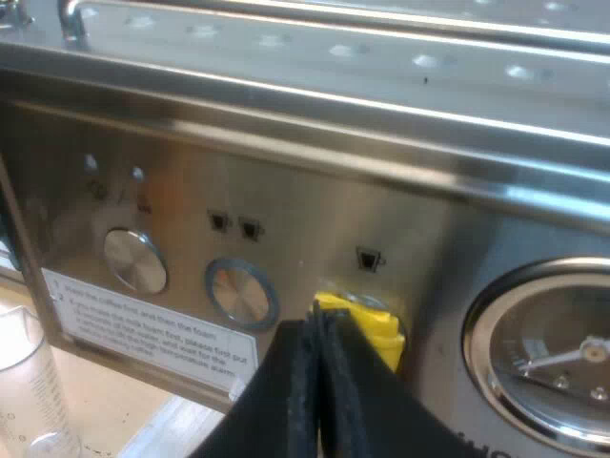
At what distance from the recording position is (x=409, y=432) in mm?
77

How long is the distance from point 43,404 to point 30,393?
20 millimetres

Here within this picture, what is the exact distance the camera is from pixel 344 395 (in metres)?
0.087

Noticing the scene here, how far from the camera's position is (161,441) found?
1.194 ft

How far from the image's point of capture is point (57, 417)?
424 mm

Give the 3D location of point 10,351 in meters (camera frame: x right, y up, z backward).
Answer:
(-0.192, -0.071, -0.371)

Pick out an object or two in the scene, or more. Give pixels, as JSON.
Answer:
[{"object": "yellow button", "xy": [372, 322]}, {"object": "gauge", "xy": [558, 353]}]

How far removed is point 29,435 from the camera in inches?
16.05

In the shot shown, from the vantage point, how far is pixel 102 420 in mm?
434

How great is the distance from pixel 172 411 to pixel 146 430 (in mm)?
20

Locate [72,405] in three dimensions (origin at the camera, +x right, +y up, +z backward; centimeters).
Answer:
(-18.2, -12.6, -44.5)

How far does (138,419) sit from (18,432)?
0.260ft

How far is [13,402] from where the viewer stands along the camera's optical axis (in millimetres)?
380

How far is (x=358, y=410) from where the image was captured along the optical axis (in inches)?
3.21
